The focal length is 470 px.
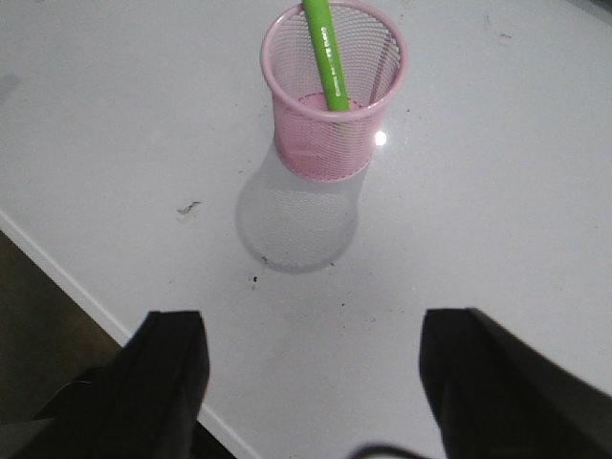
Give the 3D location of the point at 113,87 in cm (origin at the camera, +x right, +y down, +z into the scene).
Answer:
(-15.8, -10.9, 39.4)

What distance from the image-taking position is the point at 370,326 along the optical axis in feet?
1.074

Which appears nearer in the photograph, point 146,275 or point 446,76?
point 146,275

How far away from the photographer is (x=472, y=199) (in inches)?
14.27

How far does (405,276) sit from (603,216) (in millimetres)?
160

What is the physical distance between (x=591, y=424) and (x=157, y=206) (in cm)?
32.8

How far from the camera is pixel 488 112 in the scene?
1.280 feet

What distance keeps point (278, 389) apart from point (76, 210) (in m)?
0.199

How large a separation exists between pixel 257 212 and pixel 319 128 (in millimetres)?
95

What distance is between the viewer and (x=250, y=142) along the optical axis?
0.377 meters

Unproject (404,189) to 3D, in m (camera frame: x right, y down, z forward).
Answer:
(0.079, -0.022, 0.364)

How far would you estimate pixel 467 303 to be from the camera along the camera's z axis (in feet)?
1.097

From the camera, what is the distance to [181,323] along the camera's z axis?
0.346 feet

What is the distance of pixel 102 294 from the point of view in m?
0.333

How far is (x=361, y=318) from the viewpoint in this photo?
0.329 m

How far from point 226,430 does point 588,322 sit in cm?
25.7

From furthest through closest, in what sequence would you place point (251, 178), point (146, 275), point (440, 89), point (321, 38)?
point (440, 89), point (251, 178), point (146, 275), point (321, 38)

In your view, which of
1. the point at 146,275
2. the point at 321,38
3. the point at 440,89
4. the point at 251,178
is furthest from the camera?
the point at 440,89

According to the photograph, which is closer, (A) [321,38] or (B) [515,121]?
(A) [321,38]

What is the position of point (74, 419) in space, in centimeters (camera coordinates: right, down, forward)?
(-3.7, 3.3, 7.8)

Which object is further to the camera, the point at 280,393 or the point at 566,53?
the point at 566,53

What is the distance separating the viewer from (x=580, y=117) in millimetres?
390
